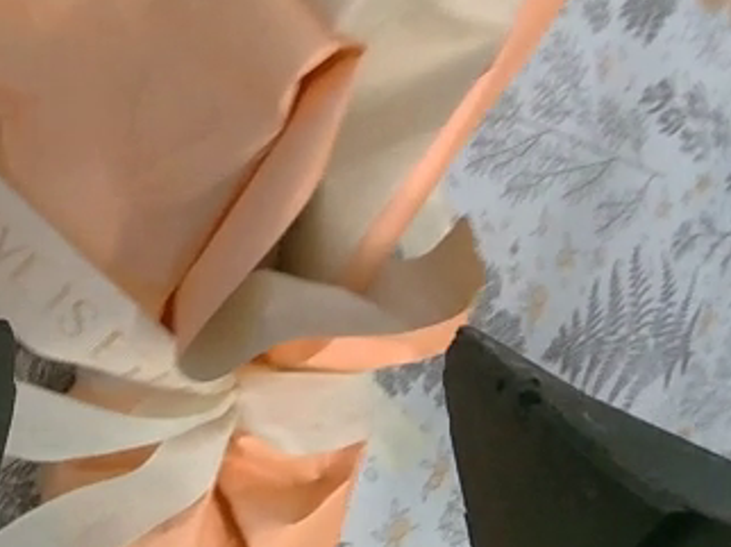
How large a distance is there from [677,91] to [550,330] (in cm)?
14.8

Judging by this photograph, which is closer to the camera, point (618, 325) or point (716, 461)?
point (716, 461)

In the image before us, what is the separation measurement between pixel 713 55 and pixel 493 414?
44.7 centimetres

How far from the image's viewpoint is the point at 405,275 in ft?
0.858

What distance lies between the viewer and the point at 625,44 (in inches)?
17.82

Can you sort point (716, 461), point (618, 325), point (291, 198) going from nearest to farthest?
1. point (716, 461)
2. point (291, 198)
3. point (618, 325)

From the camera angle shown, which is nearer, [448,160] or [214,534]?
[448,160]

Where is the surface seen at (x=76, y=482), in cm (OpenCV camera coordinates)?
(-8.2, 6.0, 24.7)

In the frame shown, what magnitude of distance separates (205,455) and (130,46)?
0.109 metres

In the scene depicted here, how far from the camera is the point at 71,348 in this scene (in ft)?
0.657

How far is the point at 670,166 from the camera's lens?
0.511 meters

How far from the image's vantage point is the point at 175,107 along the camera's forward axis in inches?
7.96

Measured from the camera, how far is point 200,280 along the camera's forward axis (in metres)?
0.205

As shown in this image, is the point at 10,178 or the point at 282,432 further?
the point at 282,432

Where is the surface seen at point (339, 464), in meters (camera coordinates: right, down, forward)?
(-0.009, 0.059, 0.282)

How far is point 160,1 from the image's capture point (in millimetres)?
195

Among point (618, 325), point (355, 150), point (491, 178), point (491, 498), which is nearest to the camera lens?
point (491, 498)

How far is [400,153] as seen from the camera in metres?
0.238

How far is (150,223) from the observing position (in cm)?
21.0

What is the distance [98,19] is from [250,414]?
0.109 metres

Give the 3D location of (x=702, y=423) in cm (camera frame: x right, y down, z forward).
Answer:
(21.8, 9.7, 62.2)

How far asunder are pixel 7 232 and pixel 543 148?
287 millimetres

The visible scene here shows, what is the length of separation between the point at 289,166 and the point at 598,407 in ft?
0.361
